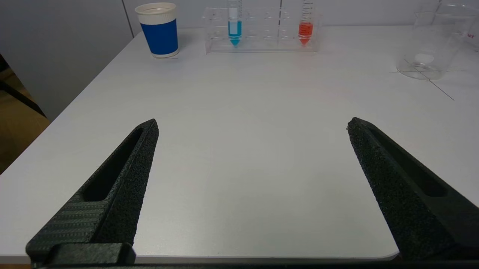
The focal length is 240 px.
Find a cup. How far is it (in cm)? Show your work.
Position in the image: (157, 13)
Endpoints: (143, 31), (176, 29)
Size in the image = sqrt((176 - 143)^2 + (31 - 29)^2) = 33 px
Physical size ≈ 6.5 cm
Depth = focal length * physical size / size in the image = 240 * 6.5 / 33 = 47.3 cm
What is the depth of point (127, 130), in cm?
33.9
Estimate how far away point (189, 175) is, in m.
0.274
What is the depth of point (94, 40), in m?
0.722
